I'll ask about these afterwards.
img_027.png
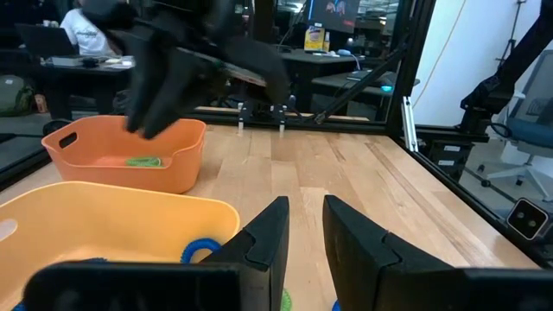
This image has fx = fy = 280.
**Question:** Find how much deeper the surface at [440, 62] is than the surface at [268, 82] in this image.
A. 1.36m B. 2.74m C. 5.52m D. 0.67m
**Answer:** B

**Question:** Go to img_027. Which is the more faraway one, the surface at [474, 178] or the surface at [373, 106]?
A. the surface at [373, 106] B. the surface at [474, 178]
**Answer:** B

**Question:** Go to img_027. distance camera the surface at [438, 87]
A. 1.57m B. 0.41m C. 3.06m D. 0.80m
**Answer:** C

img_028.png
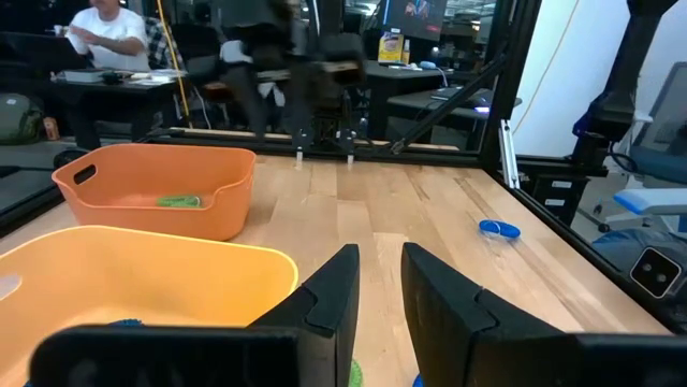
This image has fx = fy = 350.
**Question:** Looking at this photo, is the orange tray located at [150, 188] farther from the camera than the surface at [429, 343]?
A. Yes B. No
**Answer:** A

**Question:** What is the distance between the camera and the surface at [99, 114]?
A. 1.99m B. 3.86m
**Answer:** A

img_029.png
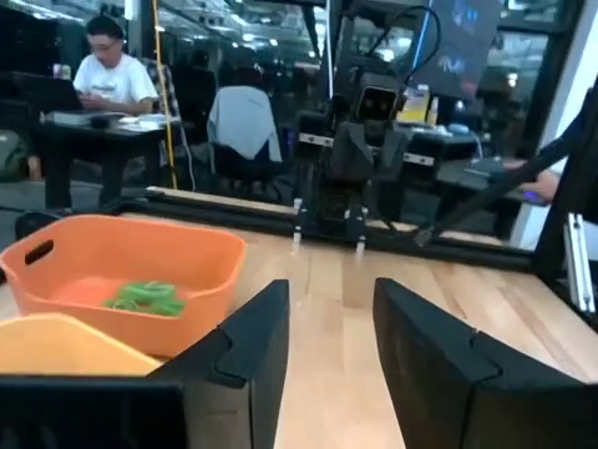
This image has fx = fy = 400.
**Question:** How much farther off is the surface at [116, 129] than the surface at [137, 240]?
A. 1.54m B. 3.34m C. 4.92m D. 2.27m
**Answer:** A

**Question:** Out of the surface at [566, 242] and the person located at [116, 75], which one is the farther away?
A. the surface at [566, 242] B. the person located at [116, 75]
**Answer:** B

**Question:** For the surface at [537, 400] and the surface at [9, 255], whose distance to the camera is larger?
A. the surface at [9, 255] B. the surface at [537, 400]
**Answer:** A

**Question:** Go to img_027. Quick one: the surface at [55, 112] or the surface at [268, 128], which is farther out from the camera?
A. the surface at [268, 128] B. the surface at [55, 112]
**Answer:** B

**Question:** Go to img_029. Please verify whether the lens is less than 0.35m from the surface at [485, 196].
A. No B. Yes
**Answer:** A

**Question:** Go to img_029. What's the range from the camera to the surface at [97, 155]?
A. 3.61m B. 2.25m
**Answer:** B

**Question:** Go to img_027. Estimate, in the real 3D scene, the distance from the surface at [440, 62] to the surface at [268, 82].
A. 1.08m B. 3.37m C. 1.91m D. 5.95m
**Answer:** B

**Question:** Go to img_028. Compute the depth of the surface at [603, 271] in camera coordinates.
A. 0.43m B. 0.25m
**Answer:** A

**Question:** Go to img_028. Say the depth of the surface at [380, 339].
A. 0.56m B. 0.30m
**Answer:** B

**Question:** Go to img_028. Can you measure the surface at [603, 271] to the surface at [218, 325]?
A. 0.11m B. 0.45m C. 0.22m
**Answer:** B

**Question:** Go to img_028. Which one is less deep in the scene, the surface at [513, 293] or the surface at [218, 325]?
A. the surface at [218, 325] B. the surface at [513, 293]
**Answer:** A

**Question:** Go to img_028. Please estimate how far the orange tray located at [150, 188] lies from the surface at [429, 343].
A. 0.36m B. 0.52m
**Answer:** B

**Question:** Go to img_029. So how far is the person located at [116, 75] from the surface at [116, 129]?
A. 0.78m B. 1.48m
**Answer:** A

